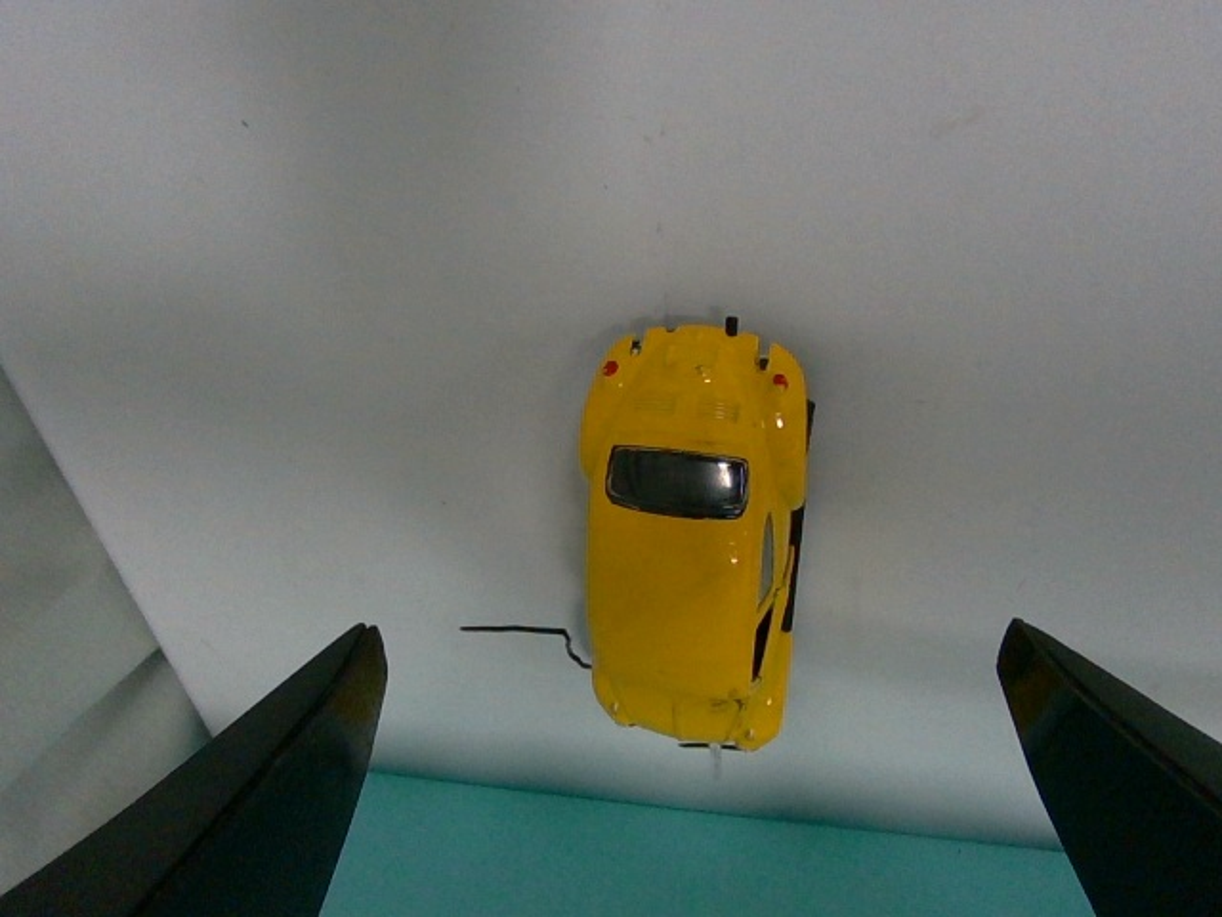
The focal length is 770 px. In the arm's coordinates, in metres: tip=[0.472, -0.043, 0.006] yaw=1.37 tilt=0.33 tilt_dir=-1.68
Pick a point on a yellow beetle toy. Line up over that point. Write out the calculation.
Yellow beetle toy: at (692, 533)
Going straight down, the gripper lands at: (735, 474)
Error right in the image ≈ -0.006 m
Error up in the image ≈ -0.011 m
Image right, in the arm's axes = (cos(yaw), sin(yaw)) = (cos(1.37), sin(1.37)) = (0.199, 0.980)
Image up, in the arm's axes = (-sin(yaw), cos(yaw)) = (-0.980, 0.199)
Move = error right * image right + error up * image up = -0.006 * (0.199, 0.980) + (-0.011) * (-0.980, 0.199) = (0.010, -0.008) m
Target = tip + move = (0.472, -0.043) + (0.010, -0.008) = (0.482, -0.051) m
Distance to move = sqrt(0.010^2 + (-0.008)^2) = 0.013 m
Lined up to begin with (within 0.02 m)? 0.013 < 0.02, so yes
